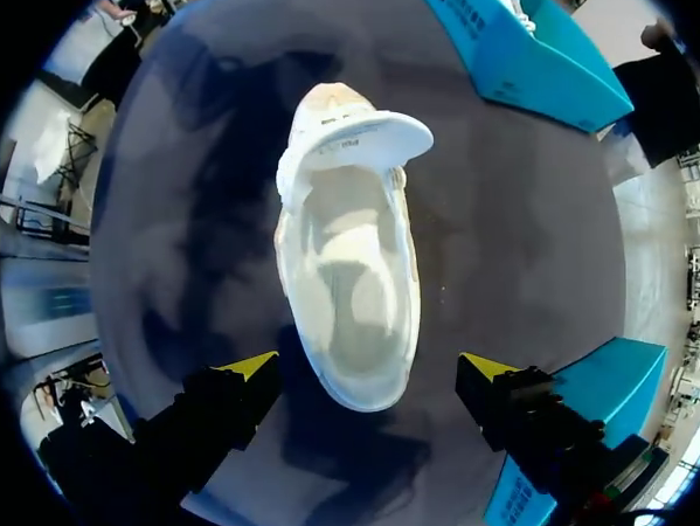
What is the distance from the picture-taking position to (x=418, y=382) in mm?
239

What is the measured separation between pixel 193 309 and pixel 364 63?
37.4 cm

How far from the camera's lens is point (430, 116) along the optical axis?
0.250m

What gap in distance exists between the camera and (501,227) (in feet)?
0.810

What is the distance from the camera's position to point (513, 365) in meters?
0.242

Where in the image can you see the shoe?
(351, 274)

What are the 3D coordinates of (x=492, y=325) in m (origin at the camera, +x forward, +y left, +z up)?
(0.243, -0.163, -0.072)

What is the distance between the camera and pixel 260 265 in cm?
24.0

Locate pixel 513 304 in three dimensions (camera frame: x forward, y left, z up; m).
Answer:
(0.244, -0.194, -0.049)

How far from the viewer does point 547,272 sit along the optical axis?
24.7cm

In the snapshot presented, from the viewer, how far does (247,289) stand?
0.239 meters

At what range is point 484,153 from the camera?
25.0cm

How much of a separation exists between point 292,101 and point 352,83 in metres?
0.077

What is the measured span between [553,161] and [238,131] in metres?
0.440

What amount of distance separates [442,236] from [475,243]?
41mm
